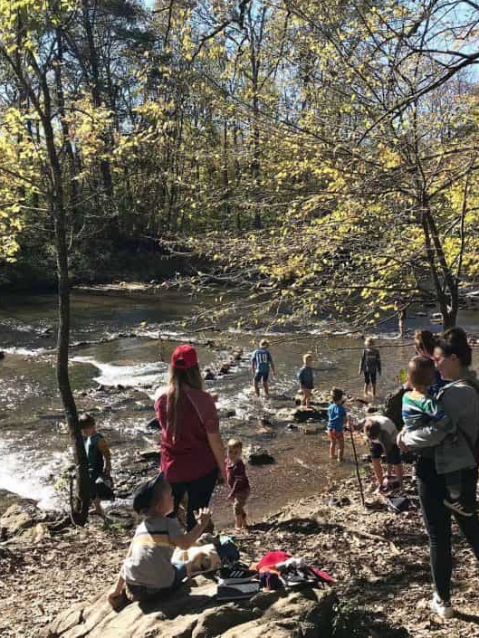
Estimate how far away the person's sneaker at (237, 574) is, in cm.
372.5
